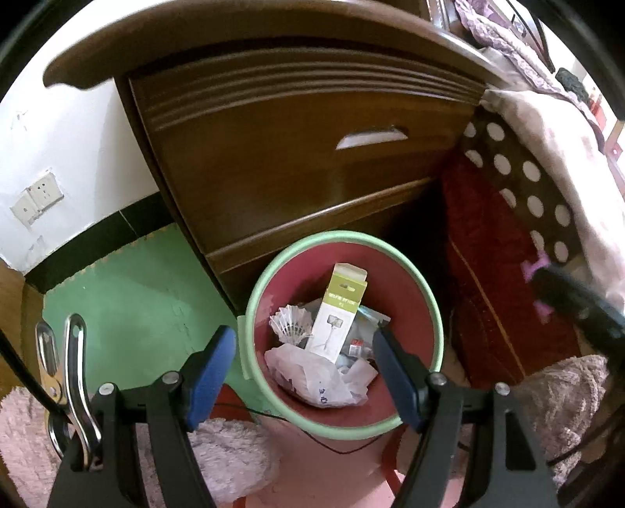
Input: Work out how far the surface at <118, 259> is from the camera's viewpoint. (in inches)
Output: about 21 inches
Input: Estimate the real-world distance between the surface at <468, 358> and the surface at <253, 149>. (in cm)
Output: about 58 centimetres
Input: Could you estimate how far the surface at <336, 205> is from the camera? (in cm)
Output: about 28 centimetres
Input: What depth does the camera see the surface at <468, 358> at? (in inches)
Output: about 17 inches
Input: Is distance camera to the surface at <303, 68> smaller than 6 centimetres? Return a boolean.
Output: false
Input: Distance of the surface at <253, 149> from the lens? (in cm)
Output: about 16 centimetres
